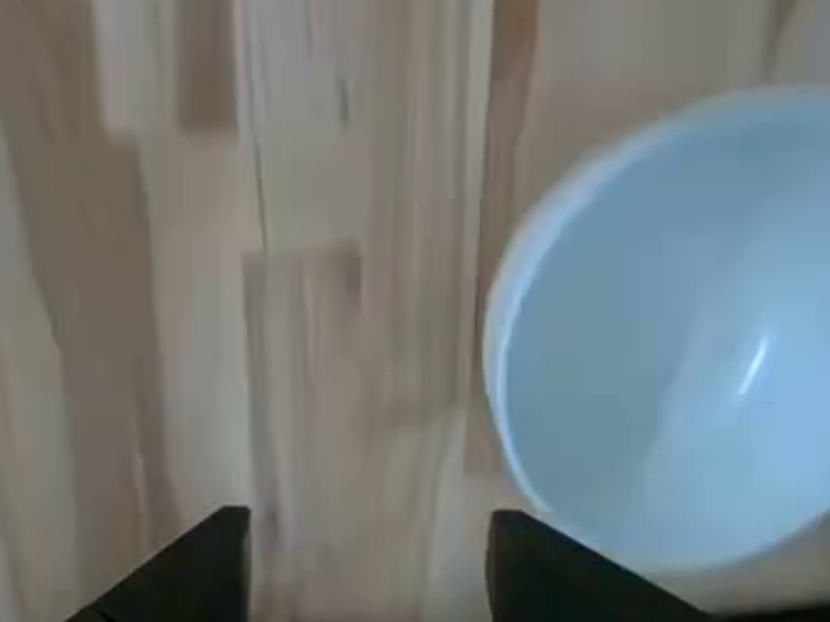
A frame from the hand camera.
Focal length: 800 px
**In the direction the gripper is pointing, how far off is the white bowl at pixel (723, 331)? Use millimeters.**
206 millimeters

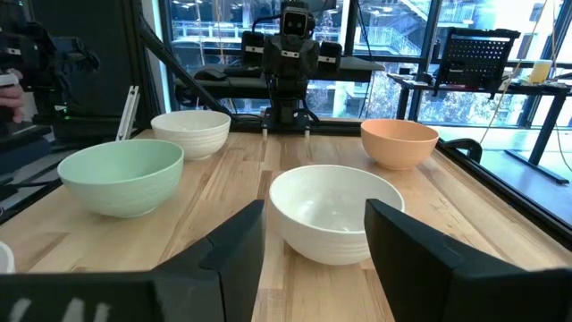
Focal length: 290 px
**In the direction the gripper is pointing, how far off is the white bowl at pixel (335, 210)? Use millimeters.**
243 millimeters

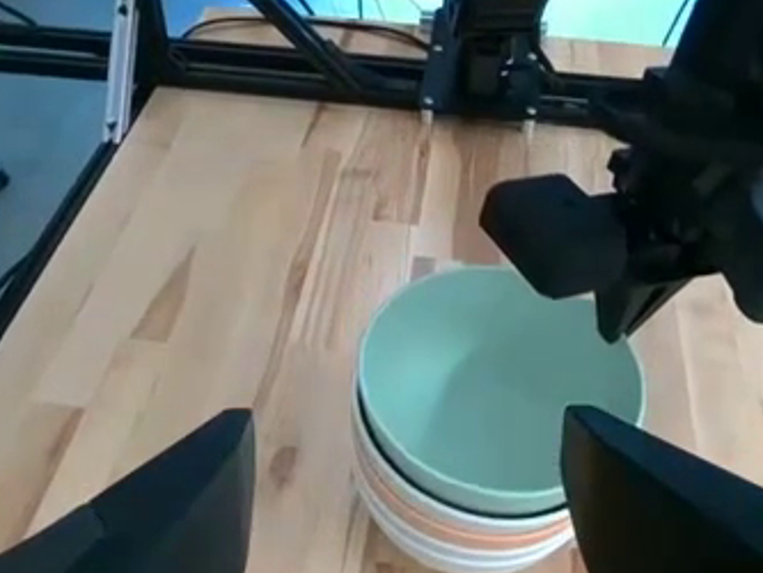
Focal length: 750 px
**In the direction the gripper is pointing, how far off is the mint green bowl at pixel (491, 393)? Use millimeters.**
275 millimeters

